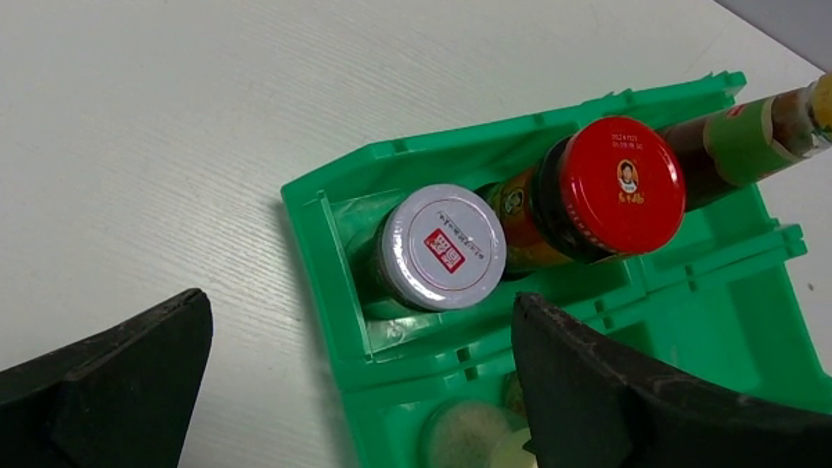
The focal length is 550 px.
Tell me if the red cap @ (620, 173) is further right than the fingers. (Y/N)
Y
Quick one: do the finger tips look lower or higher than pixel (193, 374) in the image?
higher
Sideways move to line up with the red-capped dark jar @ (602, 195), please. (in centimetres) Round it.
10cm to the right
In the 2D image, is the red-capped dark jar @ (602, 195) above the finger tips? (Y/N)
Y
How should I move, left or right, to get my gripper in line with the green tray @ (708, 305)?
right
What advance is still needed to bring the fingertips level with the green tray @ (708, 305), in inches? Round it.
about 6in
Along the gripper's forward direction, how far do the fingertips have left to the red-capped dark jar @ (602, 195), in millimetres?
about 88mm
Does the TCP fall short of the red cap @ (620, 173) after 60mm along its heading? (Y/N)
Y
